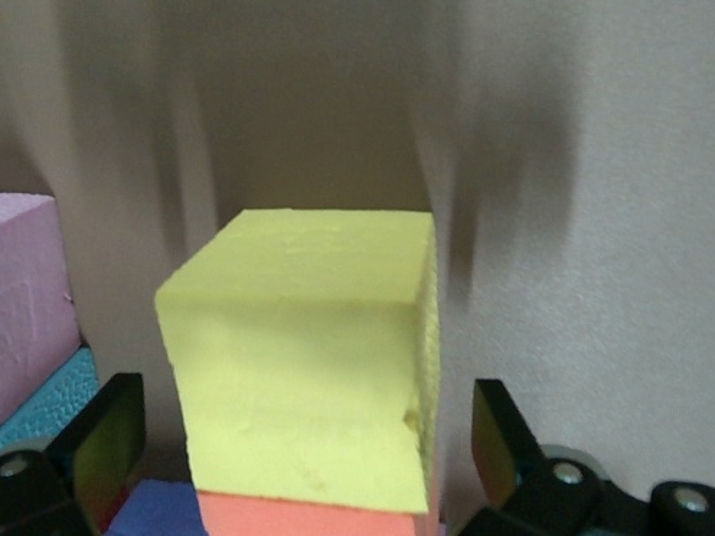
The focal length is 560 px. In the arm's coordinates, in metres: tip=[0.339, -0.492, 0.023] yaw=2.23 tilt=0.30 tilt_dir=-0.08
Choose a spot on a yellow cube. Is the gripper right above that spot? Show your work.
Yellow cube: at (304, 356)
Going straight down, the gripper lands at: (309, 407)
Error right in the image ≈ 0.008 m
Error up in the image ≈ 0.037 m
Image right, in the arm's axes = (cos(yaw), sin(yaw)) = (cos(2.23), sin(2.23)) = (-0.612, 0.790)
Image up, in the arm's axes = (-sin(yaw), cos(yaw)) = (-0.790, -0.612)
Move = error right × image right + error up × image up = 0.008 × (-0.612, 0.790) + 0.037 × (-0.790, -0.612) = (-0.034, -0.016) m
Goal = tip + move = (0.339, -0.492) + (-0.034, -0.016) = (0.305, -0.508) m
Distance to move = √((-0.034)² + (-0.016)²) = 0.038 m
Lined up (within 0.02 m)? 0.038 ≥ 0.02, so no
